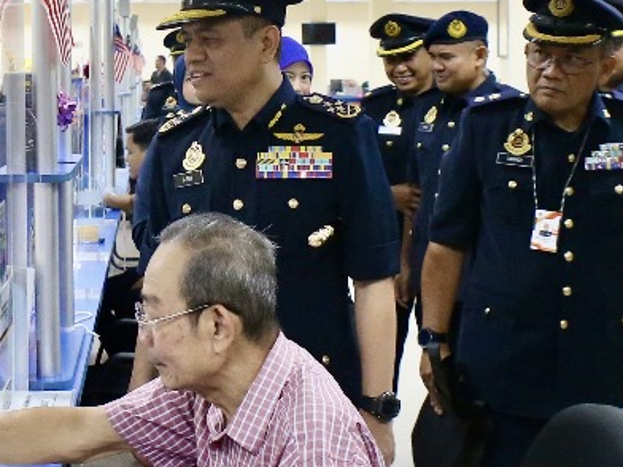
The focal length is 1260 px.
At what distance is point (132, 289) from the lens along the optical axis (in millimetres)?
3981

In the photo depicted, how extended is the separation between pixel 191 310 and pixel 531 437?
1.15 m

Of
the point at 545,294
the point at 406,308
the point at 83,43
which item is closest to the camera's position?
the point at 545,294

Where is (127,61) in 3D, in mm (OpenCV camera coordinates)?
(-1422, -1334, 9688)

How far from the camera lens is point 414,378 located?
576cm

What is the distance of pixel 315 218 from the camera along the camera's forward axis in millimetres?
2568

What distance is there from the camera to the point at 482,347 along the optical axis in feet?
8.48

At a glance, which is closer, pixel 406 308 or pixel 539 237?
pixel 539 237

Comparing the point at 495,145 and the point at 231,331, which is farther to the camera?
the point at 495,145

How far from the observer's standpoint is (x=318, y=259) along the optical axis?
2.59 m

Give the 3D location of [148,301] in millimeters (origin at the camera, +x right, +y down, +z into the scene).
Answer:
(-214, 89, 1646)

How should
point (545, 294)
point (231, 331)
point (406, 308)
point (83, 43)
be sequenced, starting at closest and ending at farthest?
point (231, 331)
point (545, 294)
point (406, 308)
point (83, 43)

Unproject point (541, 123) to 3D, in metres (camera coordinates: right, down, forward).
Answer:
(0.48, -0.23, 2.63)

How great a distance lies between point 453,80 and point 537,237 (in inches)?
77.6

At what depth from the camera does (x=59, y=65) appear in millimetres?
2873

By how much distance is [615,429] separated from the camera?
165 cm

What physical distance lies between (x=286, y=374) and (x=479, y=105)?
1.28 m

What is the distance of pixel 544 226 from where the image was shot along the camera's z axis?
8.34 ft

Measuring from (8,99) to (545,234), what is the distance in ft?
3.66

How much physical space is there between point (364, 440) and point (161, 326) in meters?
0.30

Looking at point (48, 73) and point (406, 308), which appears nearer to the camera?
point (48, 73)

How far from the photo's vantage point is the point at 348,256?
2592mm

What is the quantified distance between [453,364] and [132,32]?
355 inches
